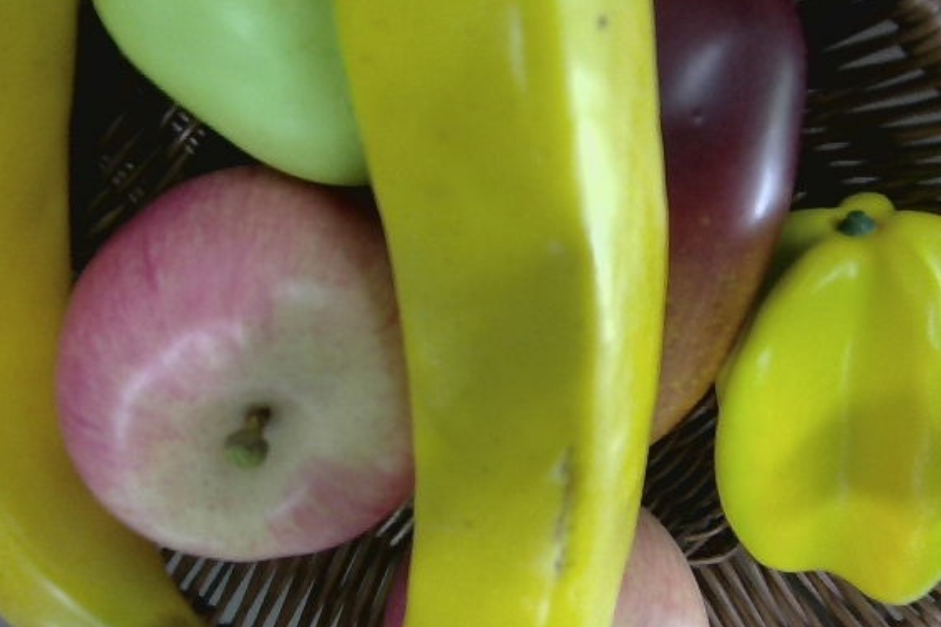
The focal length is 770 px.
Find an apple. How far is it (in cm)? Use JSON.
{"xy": [233, 382], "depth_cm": 13.4}
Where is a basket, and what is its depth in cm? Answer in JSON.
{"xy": [900, 105], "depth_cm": 15.9}
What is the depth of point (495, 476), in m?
0.117
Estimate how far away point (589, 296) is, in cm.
9.9
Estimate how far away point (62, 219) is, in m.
0.154
